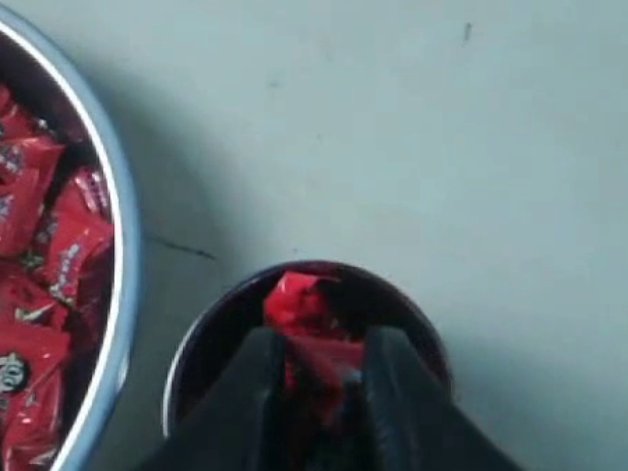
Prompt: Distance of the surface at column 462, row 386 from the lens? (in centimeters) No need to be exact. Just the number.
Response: 23

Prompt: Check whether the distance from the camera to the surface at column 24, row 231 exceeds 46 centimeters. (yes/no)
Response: no

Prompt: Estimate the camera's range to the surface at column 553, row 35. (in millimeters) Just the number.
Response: 275

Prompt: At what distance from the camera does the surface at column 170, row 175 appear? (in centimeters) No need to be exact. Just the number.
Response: 26

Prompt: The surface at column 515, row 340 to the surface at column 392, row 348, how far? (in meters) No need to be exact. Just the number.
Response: 0.14

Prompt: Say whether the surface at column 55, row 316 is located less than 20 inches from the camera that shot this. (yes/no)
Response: yes

